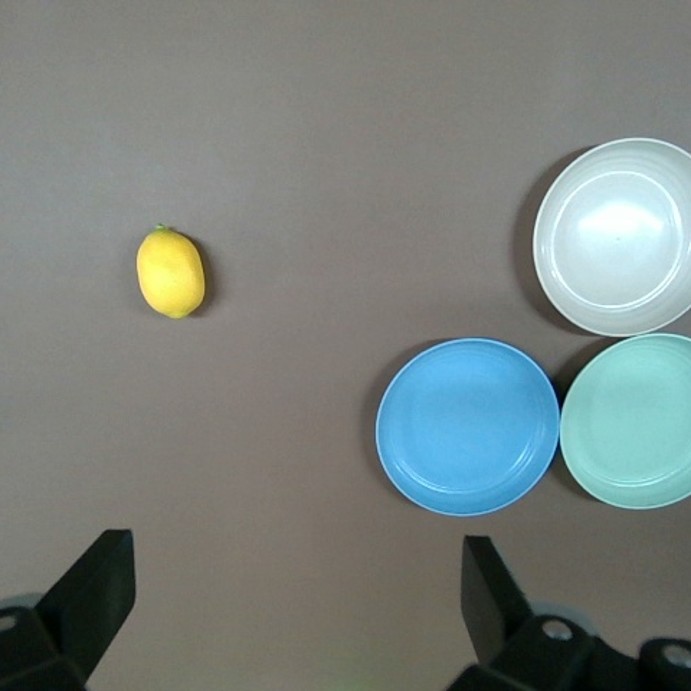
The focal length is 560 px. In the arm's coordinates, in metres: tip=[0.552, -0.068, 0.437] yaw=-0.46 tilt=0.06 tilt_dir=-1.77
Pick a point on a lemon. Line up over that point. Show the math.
Lemon: at (172, 277)
Where the gripper would land: (318, 349)
Offset right in the picture: about -0.133 m
Offset up in the picture: about 0.080 m
Picture right, in the arm's axes = (cos(yaw), sin(yaw)) = (cos(-0.46), sin(-0.46)) = (0.896, -0.444)
Picture up, in the arm's axes = (-sin(yaw), cos(yaw)) = (0.444, 0.896)
Move = offset right * picture right + offset up * picture up = -0.133 * (0.896, -0.444) + 0.080 * (0.444, 0.896) = (-0.084, 0.131) m
New position = tip + move = (0.552, -0.068) + (-0.084, 0.131) = (0.468, 0.063) m
Distance to move = sqrt((-0.084)^2 + 0.131^2) = 0.156 m
Lined up to begin with (within 0.02 m)? 0.156 >= 0.02, so no
